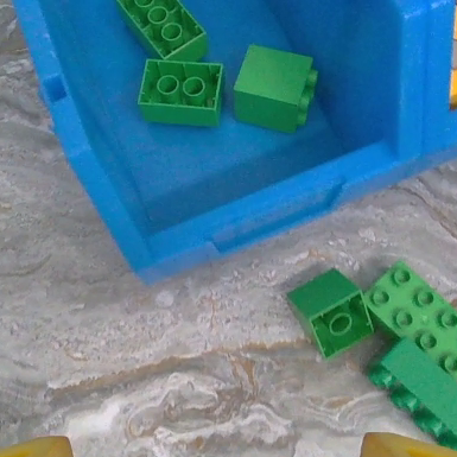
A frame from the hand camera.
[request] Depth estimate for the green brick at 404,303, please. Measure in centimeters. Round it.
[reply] approx. 25 centimeters
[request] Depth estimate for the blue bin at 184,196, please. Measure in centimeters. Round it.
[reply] approx. 29 centimeters
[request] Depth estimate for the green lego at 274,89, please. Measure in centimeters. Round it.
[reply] approx. 26 centimeters
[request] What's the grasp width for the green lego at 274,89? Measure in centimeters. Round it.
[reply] approx. 5 centimeters
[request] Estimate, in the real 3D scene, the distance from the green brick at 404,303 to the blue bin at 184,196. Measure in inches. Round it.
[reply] approx. 6 inches
